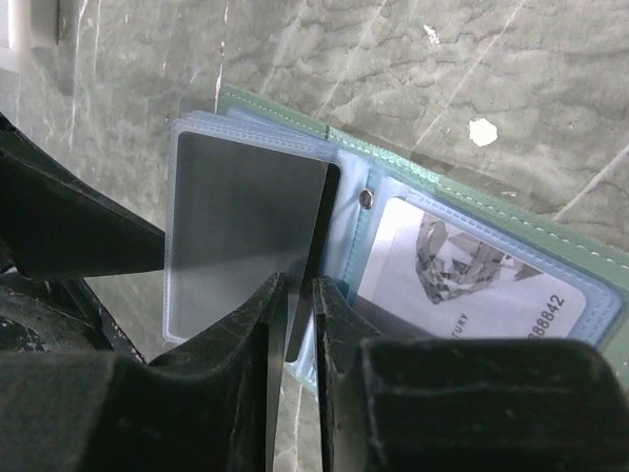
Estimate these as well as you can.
Q: For this image, determine the depth of the spot at (451, 293). (Unit: millimeters) Roughly is fine. Number only.
A: 115
Q: The spot at (434, 53) vs the spot at (628, 194), which is nearer the lens?
A: spot at (628, 194)
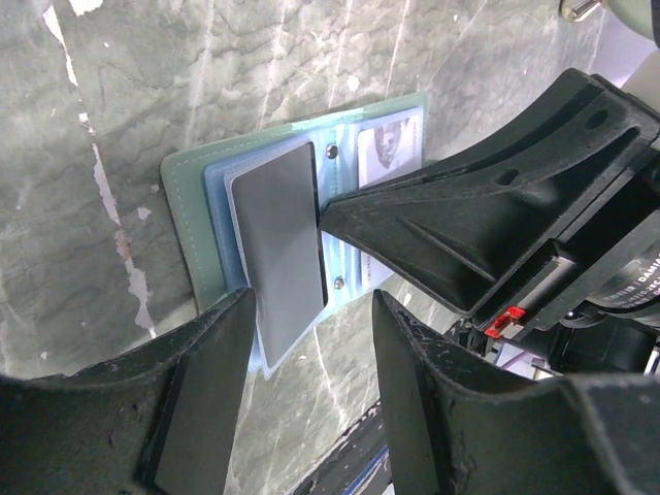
Q: For this image, determine the depth of the spot at (18, 253). (Unit: millimeters) Roughly is fine. Number only.
A: 109
Q: The spot at (447, 341) vs the spot at (548, 197), which is nearer the lens?
A: spot at (447, 341)
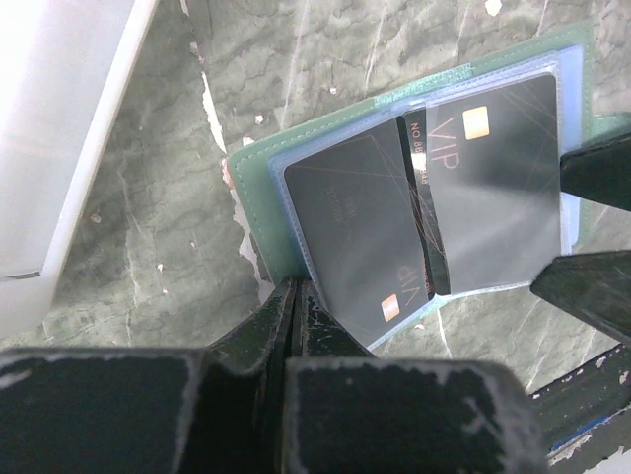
Q: For this image, determine the depth of the spot at (42, 293). (Unit: millimeters) Roughly is fine. Number only.
A: 92
Q: The spot at (204, 260) vs the spot at (233, 347), which is nearer the lens?
A: spot at (233, 347)
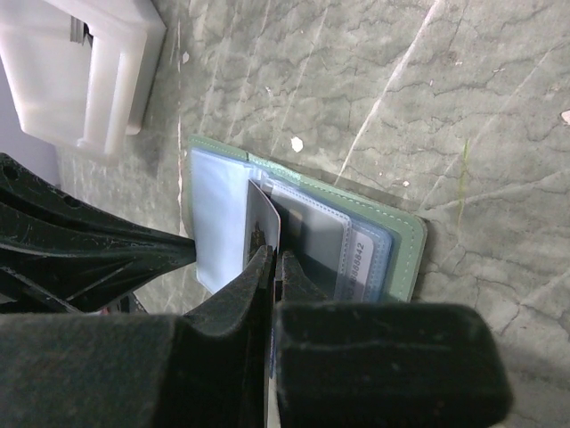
Q: For this image, determine the depth of the spot at (518, 96). (Unit: millimeters) Roughly is fine. Number only.
A: 90
Q: The spot at (520, 200) vs the spot at (130, 37), which is nearer the lens?
A: spot at (520, 200)
